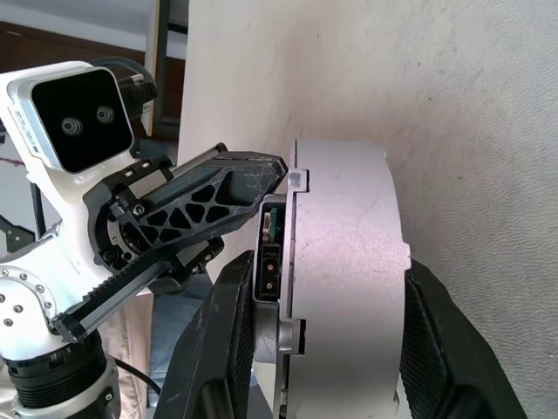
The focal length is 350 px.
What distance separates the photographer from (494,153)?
3.99 inches

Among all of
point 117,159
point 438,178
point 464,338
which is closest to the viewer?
point 464,338

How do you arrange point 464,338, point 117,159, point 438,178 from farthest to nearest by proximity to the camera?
point 117,159 > point 438,178 > point 464,338

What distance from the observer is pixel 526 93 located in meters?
0.095

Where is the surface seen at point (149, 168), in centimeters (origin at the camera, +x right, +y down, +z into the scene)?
(-5.5, -1.8, 15.2)

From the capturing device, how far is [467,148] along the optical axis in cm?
10.9

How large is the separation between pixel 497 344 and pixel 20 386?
247mm

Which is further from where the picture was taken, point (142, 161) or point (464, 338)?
point (142, 161)

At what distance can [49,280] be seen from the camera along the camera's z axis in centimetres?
18.4

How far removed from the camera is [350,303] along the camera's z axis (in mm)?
71

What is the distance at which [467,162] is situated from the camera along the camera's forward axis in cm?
10.9

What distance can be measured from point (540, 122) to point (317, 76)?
131 mm

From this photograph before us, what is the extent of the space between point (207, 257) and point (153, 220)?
0.129ft

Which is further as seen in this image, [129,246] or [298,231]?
[129,246]

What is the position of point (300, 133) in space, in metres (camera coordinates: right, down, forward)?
(0.016, -0.048, 0.216)

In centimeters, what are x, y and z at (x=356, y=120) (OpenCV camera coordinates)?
(3.9, -4.3, 16.6)

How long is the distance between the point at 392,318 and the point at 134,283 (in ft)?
0.342

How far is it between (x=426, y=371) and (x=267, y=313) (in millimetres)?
37

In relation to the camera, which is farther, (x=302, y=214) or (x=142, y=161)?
(x=142, y=161)

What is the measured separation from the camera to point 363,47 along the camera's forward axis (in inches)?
6.46

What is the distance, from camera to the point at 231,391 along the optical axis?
2.47 inches

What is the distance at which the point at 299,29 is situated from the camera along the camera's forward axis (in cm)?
22.3

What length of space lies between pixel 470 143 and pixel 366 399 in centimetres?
8.3
